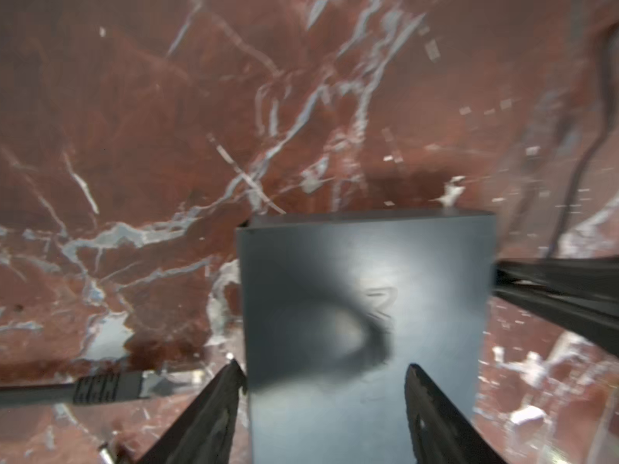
Prompt: In the actual world, the spot at column 162, row 200 is how far from the spot at column 412, row 367? Report lengths in centimeters. Roughly is fine. Number only.
Response: 10

Prompt: Please report the distance between the lens and the spot at column 255, row 437. Report lengths in centimeters. Roughly is fine. Number only.
Response: 10

Prompt: I'm trying to figure out if the spot at column 412, row 367 or the spot at column 601, row 19 is closer to the camera. Which?
Response: spot at column 412, row 367

Prompt: What is the Euclidean distance between the spot at column 255, row 437 and the spot at column 65, row 306? Report lengths in centimeters. Roughly is fine. Number only.
Response: 8

Prompt: Give me the depth of the spot at column 65, row 306. Report lengths in centimeters. Roughly is fine. Number only.
Response: 10

